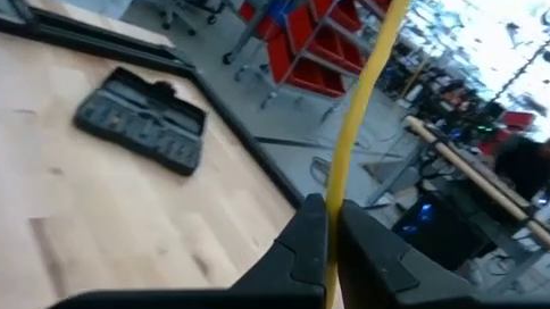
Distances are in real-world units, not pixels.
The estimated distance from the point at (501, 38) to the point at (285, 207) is 14.6 ft.
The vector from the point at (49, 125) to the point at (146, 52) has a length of 1.0 ft.
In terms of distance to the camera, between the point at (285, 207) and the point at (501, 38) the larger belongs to the point at (501, 38).
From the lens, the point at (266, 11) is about 11.0 ft away.
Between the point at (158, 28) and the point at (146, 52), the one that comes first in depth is the point at (146, 52).
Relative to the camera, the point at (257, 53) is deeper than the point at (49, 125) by 10.2 ft.
